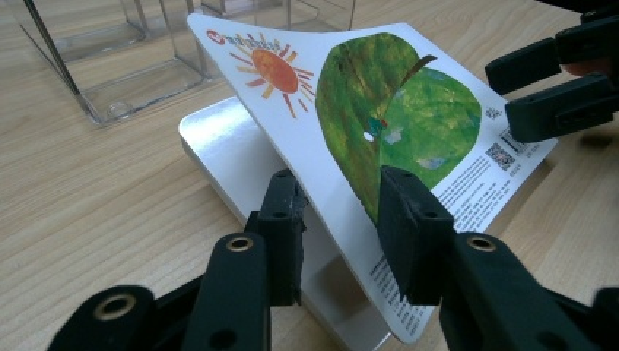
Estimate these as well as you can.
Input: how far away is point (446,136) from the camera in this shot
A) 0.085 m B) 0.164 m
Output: B
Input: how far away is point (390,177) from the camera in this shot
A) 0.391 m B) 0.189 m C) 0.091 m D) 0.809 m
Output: C
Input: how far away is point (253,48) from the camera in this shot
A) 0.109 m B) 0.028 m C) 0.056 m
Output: A
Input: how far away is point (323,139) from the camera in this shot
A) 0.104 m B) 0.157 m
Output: A
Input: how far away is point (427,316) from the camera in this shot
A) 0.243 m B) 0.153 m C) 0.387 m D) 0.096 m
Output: D
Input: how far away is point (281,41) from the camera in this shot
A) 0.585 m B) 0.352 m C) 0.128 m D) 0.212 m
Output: C
